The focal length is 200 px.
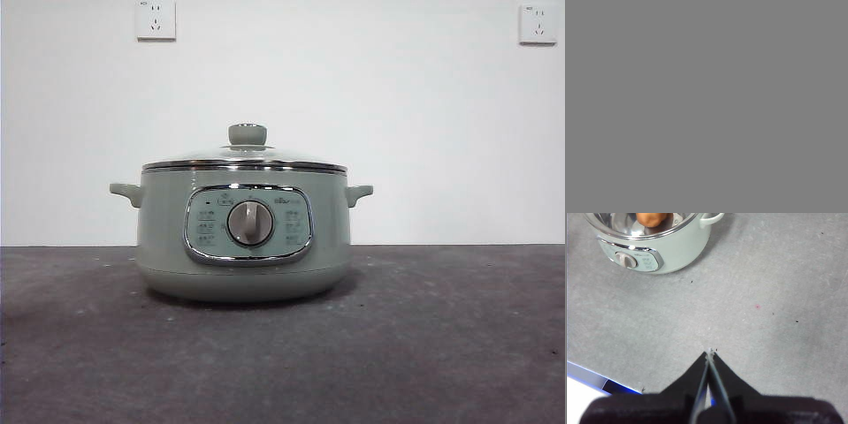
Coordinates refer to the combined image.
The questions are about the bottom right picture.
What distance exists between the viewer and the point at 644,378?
1.300ft

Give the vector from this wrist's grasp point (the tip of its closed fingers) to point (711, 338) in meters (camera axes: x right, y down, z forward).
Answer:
(0.000, 0.018, 0.288)

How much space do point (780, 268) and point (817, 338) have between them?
18.0cm

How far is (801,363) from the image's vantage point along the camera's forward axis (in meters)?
0.411

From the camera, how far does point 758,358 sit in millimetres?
412

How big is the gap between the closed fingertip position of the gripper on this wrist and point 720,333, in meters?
0.293

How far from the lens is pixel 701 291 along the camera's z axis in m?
0.452

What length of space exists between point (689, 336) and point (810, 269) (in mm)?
325

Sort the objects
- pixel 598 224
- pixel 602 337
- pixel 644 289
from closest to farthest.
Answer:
pixel 598 224
pixel 602 337
pixel 644 289

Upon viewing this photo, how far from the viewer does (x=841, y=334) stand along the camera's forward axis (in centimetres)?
42.9

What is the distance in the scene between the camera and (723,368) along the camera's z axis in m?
0.104

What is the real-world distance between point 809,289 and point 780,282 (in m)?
0.066

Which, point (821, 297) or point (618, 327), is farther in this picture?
point (821, 297)

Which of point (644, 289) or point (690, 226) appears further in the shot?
point (644, 289)

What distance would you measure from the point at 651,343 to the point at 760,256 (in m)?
0.323

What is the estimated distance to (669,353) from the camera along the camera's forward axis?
0.411m

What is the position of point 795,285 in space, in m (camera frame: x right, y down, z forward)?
(0.196, -0.074, 0.459)

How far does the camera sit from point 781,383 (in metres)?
0.399

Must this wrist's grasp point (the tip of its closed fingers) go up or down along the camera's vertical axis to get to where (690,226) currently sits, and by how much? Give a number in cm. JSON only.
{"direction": "up", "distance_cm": 18.6}

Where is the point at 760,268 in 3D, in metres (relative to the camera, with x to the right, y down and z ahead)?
(0.116, -0.118, 0.470)

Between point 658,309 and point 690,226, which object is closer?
point 690,226

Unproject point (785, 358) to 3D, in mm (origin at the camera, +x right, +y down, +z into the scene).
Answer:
(155, 84, 413)

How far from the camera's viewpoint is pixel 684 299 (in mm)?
446

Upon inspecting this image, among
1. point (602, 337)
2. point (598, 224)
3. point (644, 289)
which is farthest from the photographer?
point (644, 289)

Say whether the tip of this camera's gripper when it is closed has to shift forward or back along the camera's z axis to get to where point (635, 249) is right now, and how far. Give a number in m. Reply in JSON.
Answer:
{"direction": "forward", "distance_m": 0.211}

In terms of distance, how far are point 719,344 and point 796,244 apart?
312mm

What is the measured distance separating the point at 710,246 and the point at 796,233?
0.220 metres
